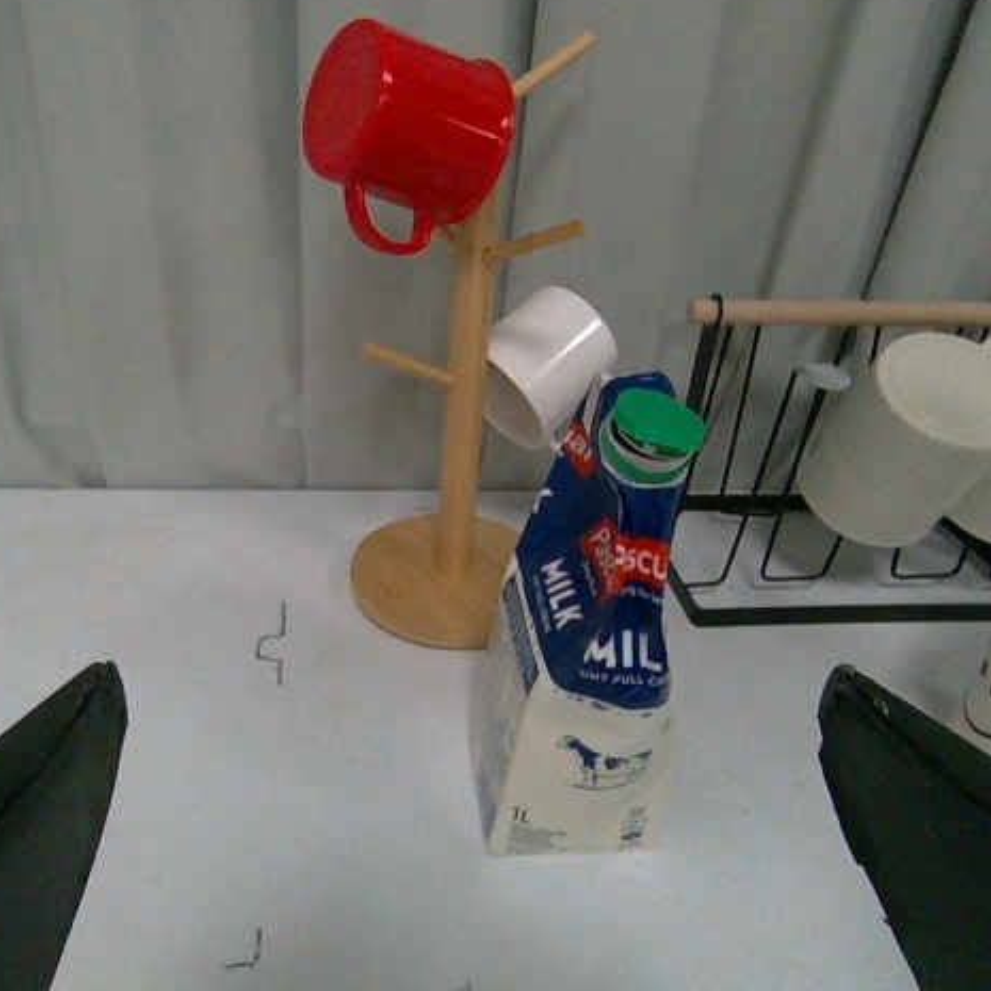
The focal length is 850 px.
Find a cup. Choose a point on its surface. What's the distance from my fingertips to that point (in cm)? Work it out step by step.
Where the fingertips would meet: pixel (454, 672), depth ≈ 10.2 cm
Cup: pixel (410, 122), depth ≈ 34.4 cm
Ahead = object depth - fingertip depth = 34.4 - 10.2 = 24.2 cm
Right of the fingertips ≈ 0.4 cm
Down from the fingertips ≈ -17.1 cm
Distance = sqrt(ahead^2 + right^2 + down^2) = sqrt(24.2^2 + 0.4^2 + (-17.1)^2) = 29.6 cm
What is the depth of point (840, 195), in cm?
48.9
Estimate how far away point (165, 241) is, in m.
0.496
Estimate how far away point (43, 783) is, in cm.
7.9
